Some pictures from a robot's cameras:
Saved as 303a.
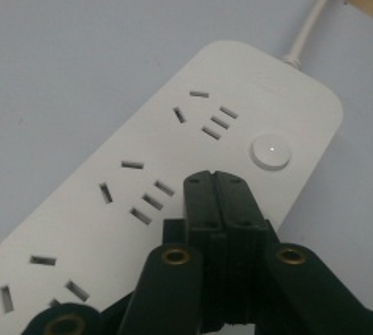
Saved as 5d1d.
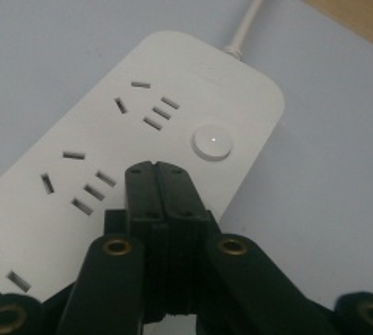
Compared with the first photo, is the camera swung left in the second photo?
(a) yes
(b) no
b
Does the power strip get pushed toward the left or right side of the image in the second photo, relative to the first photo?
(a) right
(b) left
b
